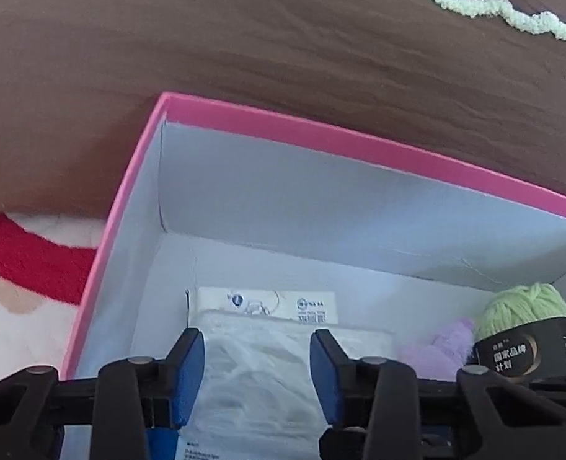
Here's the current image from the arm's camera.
### Depth estimate for the surface at (266, 39), please.
19.5 cm.

### I need to know which is nearer the camera, the surface at (423, 23) or the surface at (453, 335).
The surface at (423, 23) is closest.

### The surface at (209, 131) closer than 9 cm to the lens?
Nope.

### At what distance from the camera does the surface at (420, 142) appear?
It's about 22.4 cm away.

### What is the distance between the camera and the surface at (459, 103)?
Close to 21.3 cm.

### I need to know if the surface at (310, 103) is closer than 30 cm to the camera.
Yep.

### how far is it the surface at (310, 103) to the surface at (420, 142)
My estimate is 6.0 cm.

